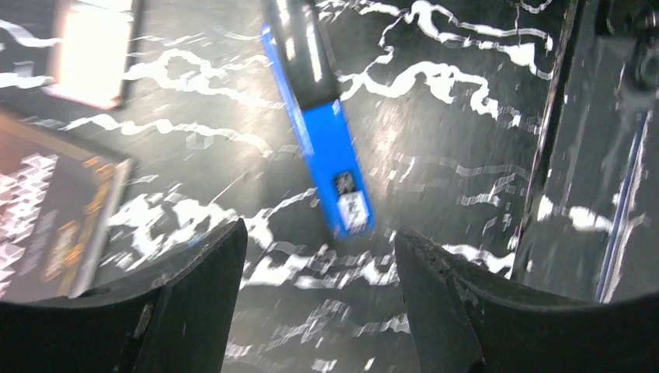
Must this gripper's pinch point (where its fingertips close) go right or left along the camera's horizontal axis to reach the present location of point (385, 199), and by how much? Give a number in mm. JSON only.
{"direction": "right", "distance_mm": 47}

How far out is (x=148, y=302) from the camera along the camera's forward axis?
0.068m

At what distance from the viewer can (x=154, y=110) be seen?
0.746ft

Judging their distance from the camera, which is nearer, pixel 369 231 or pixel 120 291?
pixel 120 291

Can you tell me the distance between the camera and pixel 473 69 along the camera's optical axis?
234mm

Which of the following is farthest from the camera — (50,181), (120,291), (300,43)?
(50,181)

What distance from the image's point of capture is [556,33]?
0.234 m

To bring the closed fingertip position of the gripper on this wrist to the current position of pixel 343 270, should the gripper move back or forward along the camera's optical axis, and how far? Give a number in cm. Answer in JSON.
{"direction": "forward", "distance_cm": 9.8}

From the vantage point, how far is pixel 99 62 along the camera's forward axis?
0.216m

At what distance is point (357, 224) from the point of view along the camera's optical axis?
0.685 ft

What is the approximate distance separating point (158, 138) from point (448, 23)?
215 mm

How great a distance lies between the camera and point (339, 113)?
186 mm

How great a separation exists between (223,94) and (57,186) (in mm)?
126

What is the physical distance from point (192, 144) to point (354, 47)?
0.130 meters

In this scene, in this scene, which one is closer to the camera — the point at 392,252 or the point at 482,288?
the point at 482,288

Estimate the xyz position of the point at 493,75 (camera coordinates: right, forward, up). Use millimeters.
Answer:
(120, 235, 80)

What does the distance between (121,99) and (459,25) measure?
0.236 meters

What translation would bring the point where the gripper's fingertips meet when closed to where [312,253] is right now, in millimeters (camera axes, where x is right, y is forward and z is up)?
(-6, 96, -29)

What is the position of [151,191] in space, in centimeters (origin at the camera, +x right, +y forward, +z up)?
(-12.1, 23.4, -0.1)

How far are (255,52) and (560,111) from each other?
0.727 feet

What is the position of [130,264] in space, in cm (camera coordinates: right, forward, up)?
(-13.8, 23.9, -5.4)

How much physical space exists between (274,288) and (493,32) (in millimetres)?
240

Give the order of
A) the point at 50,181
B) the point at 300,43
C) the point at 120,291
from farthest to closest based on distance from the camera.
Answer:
the point at 50,181 → the point at 300,43 → the point at 120,291

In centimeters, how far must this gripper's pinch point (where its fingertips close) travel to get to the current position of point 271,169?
9.8

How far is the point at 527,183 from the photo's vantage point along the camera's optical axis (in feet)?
0.809

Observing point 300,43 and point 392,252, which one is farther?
point 392,252

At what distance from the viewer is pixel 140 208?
23.5 centimetres
